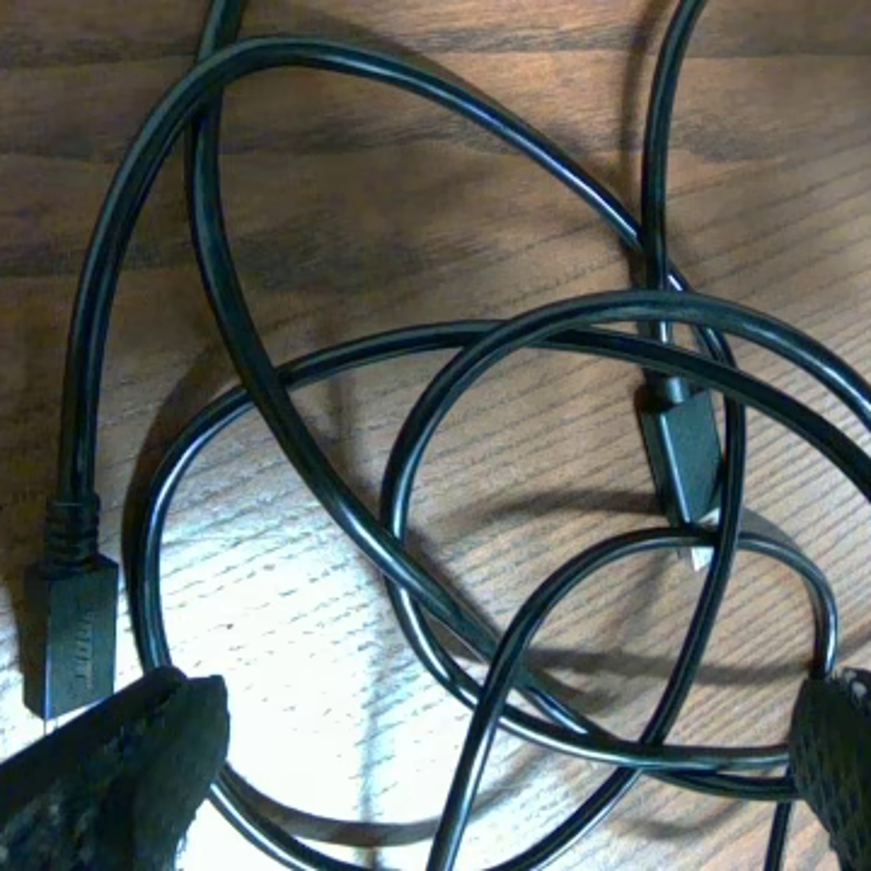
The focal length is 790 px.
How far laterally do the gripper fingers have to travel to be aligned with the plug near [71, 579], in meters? left: 0.060 meters
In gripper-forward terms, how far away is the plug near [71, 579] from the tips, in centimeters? ~1.7 centimeters
